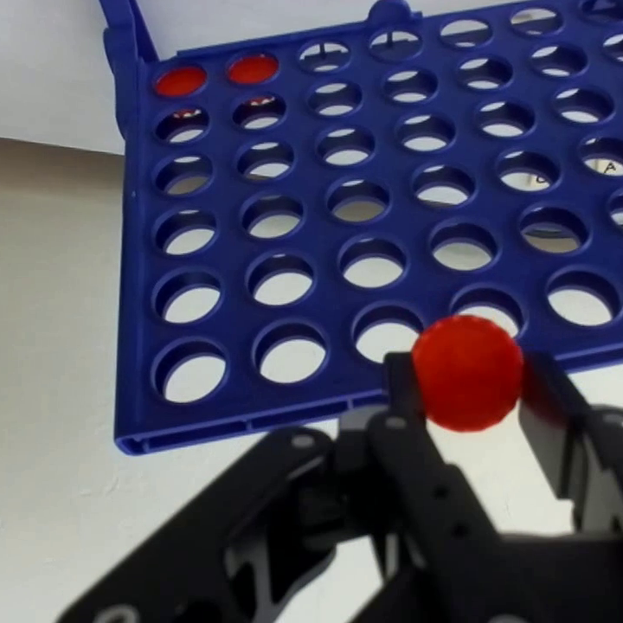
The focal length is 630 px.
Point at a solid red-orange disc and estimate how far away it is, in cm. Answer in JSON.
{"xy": [468, 373], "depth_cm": 16.0}
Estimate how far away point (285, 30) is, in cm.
35.7
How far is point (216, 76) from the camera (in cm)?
28.8
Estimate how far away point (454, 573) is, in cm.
7.9
